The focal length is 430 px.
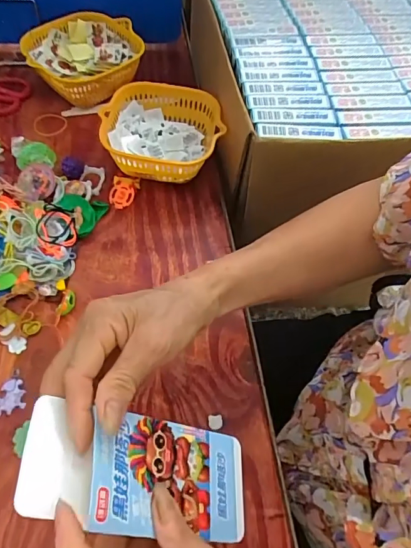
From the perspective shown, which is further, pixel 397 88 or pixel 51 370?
pixel 397 88

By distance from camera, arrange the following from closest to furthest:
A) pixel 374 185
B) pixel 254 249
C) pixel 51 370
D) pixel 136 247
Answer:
pixel 51 370
pixel 254 249
pixel 374 185
pixel 136 247

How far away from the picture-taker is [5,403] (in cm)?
38.0

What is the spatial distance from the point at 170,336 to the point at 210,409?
0.144m

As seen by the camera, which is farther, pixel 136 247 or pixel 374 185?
pixel 136 247

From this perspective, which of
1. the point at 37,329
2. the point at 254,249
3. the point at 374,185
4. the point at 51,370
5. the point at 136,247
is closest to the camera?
the point at 51,370

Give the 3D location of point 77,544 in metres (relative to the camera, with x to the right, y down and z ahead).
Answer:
(-0.061, 0.128, 0.208)

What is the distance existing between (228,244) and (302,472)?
9.49 inches

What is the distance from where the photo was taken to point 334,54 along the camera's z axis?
0.505m

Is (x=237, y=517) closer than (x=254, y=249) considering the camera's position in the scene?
Yes

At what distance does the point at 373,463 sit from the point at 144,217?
335mm

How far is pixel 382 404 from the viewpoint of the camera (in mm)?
274

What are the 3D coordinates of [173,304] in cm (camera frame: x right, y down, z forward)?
(-2.2, 2.0, 29.2)

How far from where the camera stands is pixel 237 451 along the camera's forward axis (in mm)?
319

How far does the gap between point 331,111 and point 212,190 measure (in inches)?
6.47

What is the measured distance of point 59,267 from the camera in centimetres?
43.3

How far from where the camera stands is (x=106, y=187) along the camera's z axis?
52.2 centimetres

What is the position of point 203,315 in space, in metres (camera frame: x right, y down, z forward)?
(-0.001, 0.029, 0.307)

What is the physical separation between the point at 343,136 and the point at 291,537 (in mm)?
378

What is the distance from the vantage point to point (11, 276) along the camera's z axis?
0.435m

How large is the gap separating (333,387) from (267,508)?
120mm

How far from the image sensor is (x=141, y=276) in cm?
46.4

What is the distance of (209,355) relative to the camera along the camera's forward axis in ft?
1.392
